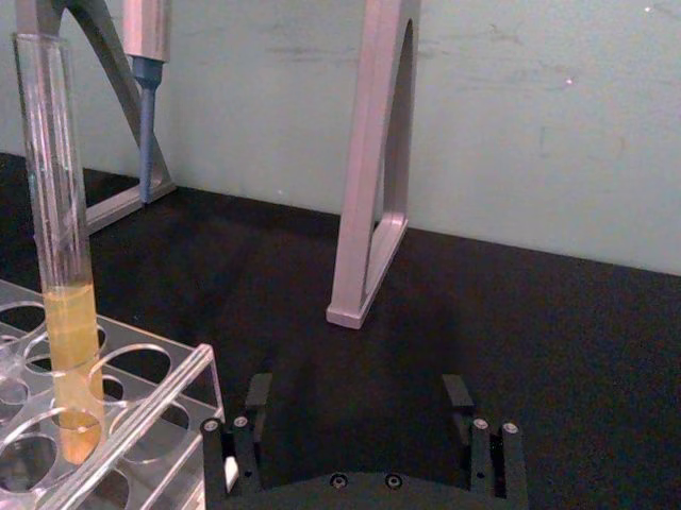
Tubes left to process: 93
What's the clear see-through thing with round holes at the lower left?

It's a clear plastic test tube rack.

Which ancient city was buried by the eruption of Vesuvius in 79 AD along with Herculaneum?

Pompeii was buried by that eruption.

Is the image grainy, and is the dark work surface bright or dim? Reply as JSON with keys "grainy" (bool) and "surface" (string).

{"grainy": true, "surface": "dim"}

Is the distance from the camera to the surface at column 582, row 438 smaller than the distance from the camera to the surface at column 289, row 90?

Yes.

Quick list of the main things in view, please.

Test tube, clear rack, pipette, grey stand, black gripper

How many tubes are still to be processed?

93 tubes

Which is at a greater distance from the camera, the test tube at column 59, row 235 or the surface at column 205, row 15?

The surface at column 205, row 15.

